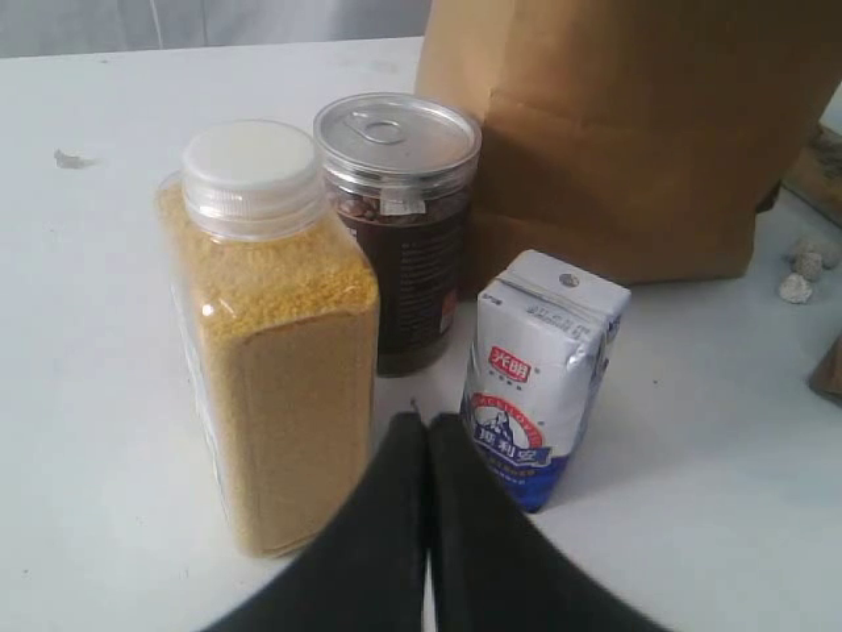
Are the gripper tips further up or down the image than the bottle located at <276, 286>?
The gripper tips are further down in the image.
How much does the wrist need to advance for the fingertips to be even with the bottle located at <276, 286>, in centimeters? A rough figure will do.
About 6 centimeters, forward only.
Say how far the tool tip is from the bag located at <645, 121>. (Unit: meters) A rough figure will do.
About 0.25 meters straight-line.
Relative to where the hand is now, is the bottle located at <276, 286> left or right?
I'm going with left.
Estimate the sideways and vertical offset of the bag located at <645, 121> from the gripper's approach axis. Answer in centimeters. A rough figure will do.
Move 11 centimeters right and 4 centimeters up.
